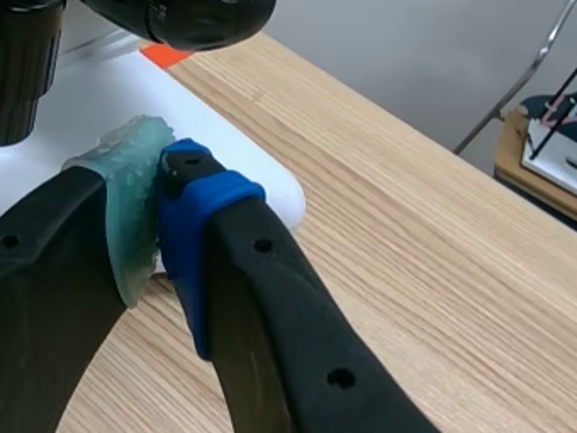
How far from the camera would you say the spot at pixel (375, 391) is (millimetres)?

Maybe 68 millimetres.

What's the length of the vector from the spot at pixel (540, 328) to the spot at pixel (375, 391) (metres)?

~0.294 metres

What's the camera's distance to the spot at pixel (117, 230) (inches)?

Close to 4.3 inches.

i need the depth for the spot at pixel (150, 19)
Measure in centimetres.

19.1 centimetres or so.

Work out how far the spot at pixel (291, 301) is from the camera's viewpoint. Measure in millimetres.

Somewhere near 80 millimetres.

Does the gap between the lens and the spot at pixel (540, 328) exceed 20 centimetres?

yes

